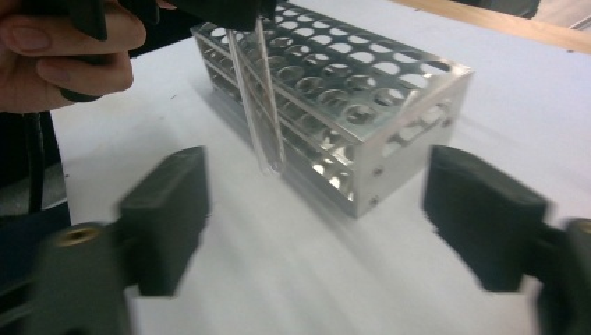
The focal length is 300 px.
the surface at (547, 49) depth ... 13.0in
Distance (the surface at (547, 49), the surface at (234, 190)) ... 14.4in
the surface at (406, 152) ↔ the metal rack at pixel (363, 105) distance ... 1.9in
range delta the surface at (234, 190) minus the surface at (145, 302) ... 2.2in
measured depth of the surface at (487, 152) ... 9.5in
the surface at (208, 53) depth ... 12.1in
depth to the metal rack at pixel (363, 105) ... 7.2in
